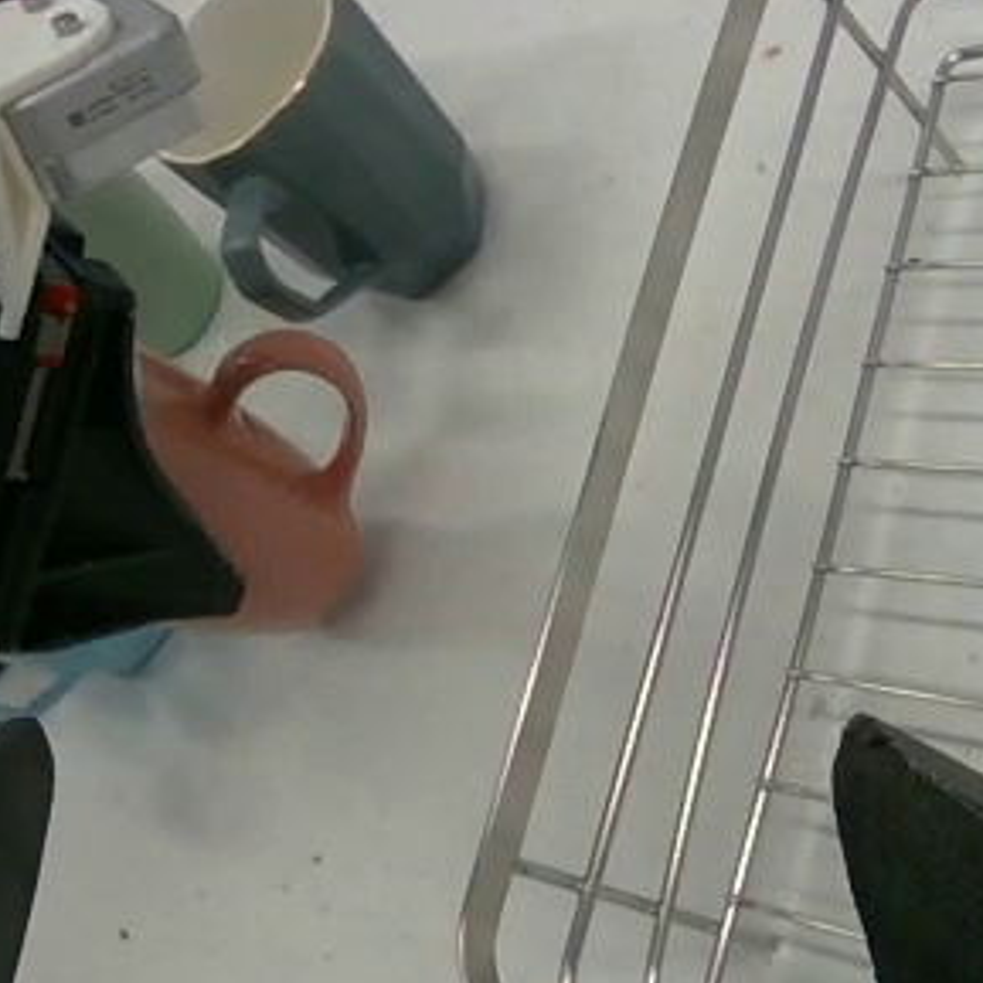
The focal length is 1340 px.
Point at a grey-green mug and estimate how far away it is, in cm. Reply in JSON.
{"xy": [335, 124], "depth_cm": 42.3}
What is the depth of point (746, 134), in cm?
44.8
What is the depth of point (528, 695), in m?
0.28
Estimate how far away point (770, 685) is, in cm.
37.2
